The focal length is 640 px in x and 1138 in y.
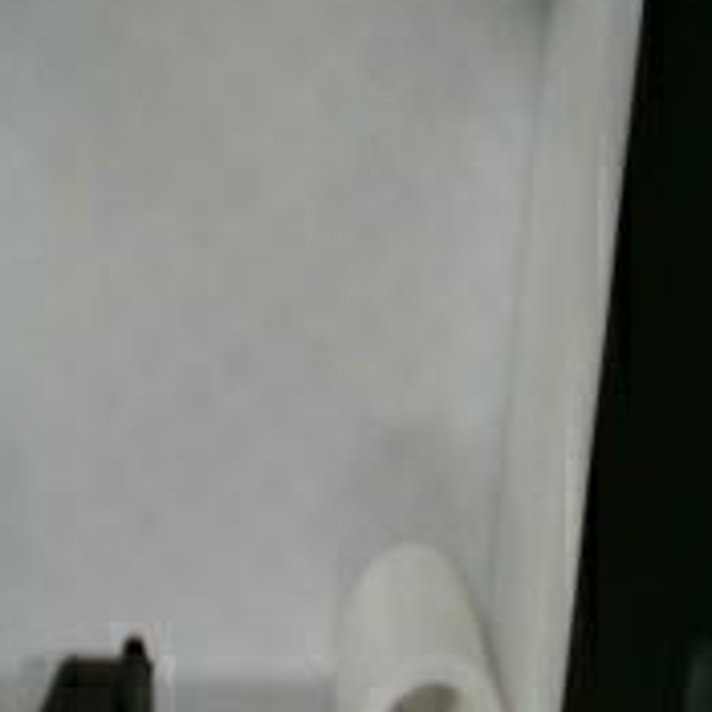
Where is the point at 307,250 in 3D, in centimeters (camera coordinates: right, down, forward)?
(-1.0, -1.2, 13.0)

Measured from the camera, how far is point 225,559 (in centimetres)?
13.7

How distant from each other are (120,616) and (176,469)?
0.071 ft

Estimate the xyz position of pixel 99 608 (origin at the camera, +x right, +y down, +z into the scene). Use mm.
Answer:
(-53, 29, 134)

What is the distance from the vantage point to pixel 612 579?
0.15 metres

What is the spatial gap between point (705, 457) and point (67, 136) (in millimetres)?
146

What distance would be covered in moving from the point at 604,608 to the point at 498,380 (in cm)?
4.7

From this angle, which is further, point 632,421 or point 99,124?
point 632,421

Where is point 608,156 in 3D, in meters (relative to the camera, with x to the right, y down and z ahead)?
(0.046, -0.021, 0.116)

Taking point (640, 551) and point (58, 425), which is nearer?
point (58, 425)

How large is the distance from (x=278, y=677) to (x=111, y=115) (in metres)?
0.07

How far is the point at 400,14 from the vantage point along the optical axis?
12.5 cm

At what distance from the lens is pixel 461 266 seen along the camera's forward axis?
0.13 m

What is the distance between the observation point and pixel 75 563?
13.3 cm

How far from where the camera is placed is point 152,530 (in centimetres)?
13.4

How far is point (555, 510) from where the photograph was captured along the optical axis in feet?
0.39

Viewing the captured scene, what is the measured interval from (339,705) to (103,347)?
6.3 centimetres

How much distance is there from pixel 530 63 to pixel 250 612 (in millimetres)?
88

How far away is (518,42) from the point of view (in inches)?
5.08

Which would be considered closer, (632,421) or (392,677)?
(392,677)

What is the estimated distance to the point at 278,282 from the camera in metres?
0.13
